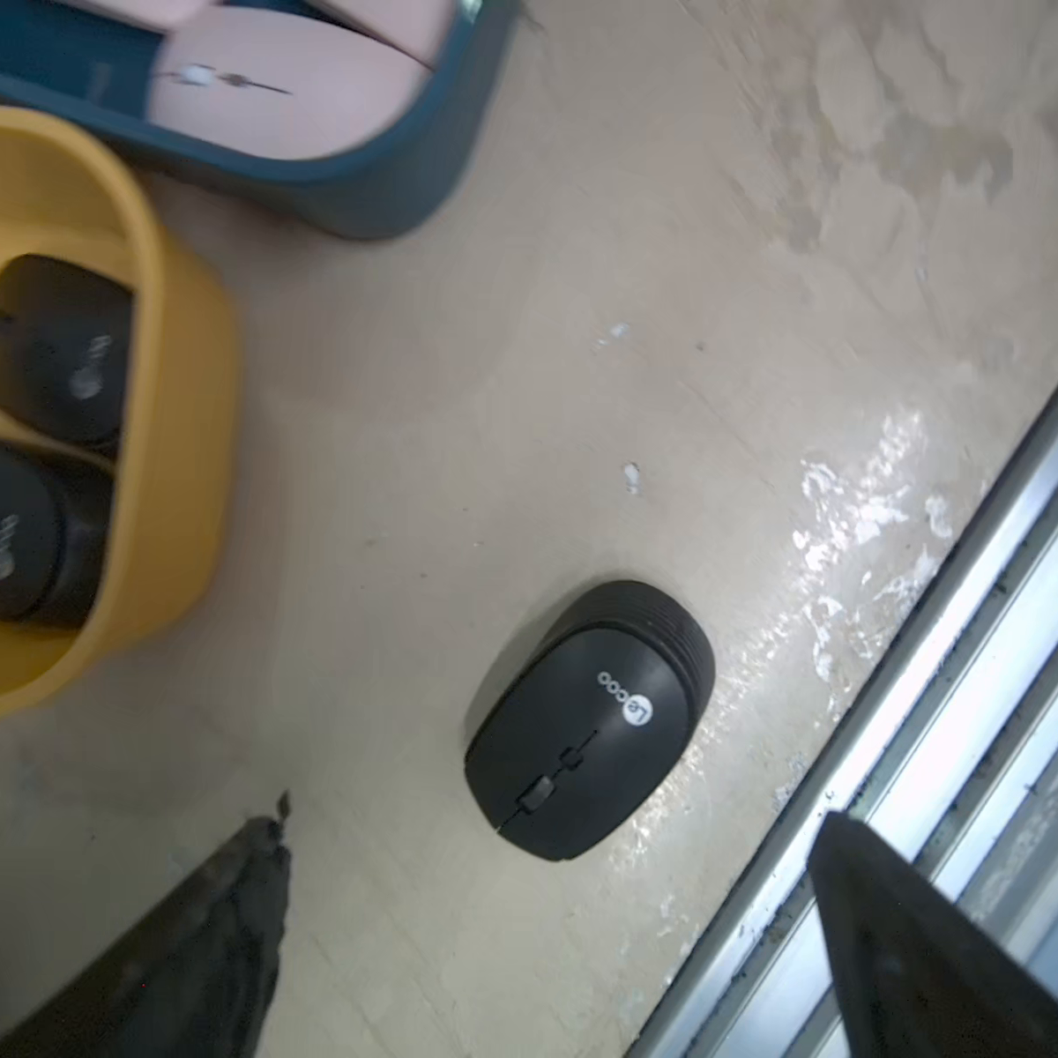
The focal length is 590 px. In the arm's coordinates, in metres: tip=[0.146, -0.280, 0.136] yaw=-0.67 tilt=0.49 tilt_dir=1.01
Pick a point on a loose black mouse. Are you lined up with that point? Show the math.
Loose black mouse: pixel (592, 726)
Going straight down, the gripper lands at: (583, 685)
Gap right in the image ≈ 0.002 m
Gap up in the image ≈ -0.012 m
Image right, in the arm's axes = (cos(yaw), sin(yaw)) = (cos(-0.67), sin(-0.67)) = (0.784, -0.621)
Image up, in the arm's axes = (-sin(yaw), cos(yaw)) = (0.621, 0.784)
Move = gap right × image right + gap up × image up = 0.002 × (0.784, -0.621) + (-0.012) × (0.621, 0.784) = (-0.006, -0.011) m
Goal = tip + move = (0.146, -0.280) + (-0.006, -0.011) = (0.140, -0.291) m
Distance to move = √((-0.006)² + (-0.011)²) = 0.013 m
Lined up (within 0.02 m)? 0.013 < 0.02, so yes
